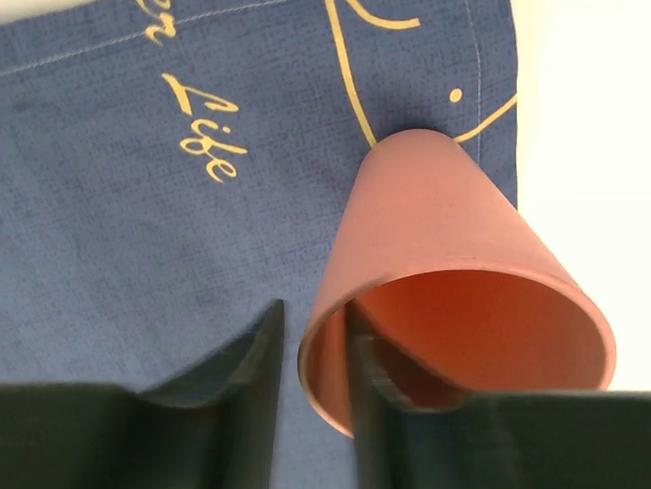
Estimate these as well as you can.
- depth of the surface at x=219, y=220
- Approximately 22.6 centimeters
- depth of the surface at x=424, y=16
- Approximately 18.8 centimeters
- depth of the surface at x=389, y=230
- Approximately 11.1 centimeters
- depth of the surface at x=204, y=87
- Approximately 19.6 centimeters
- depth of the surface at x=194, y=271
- Approximately 24.0 centimeters
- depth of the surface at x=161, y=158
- Approximately 21.0 centimeters
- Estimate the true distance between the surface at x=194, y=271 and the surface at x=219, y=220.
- Approximately 3.7 centimeters
